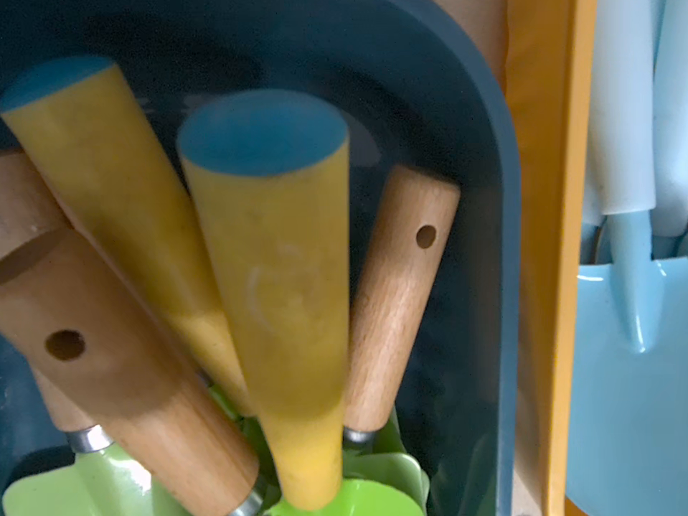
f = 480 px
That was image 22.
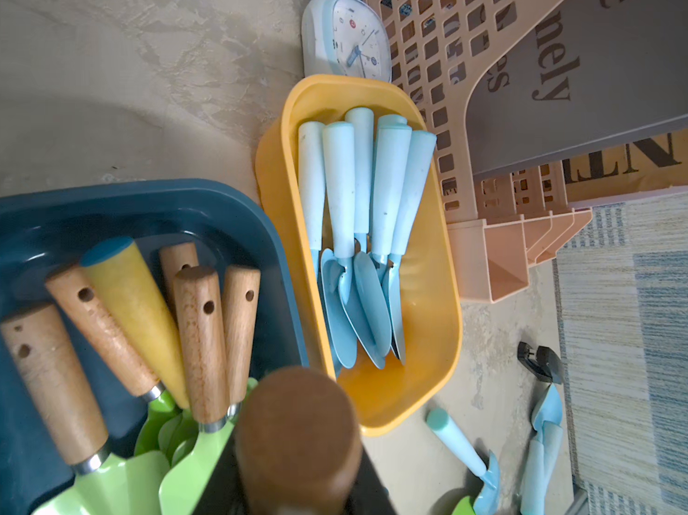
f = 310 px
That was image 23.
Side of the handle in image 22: left.
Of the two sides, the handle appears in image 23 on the left.
